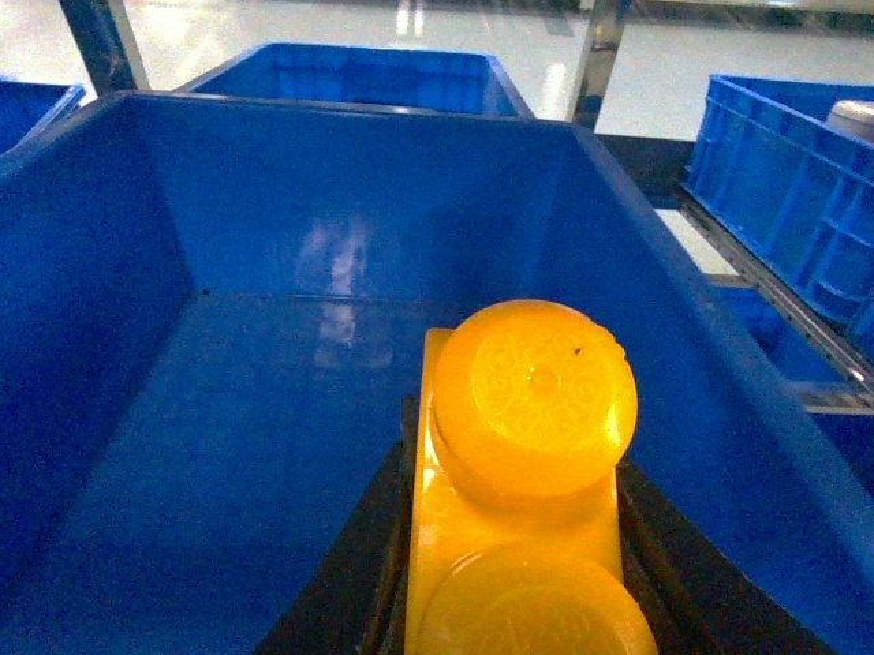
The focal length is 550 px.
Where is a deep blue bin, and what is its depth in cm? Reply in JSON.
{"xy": [462, 82], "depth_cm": 80.0}
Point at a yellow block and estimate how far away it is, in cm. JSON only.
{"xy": [529, 410], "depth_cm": 6.9}
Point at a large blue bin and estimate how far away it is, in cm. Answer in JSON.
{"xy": [228, 276], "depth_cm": 48.7}
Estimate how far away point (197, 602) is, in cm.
28.8
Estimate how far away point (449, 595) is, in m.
0.065
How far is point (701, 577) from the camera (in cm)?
6.9
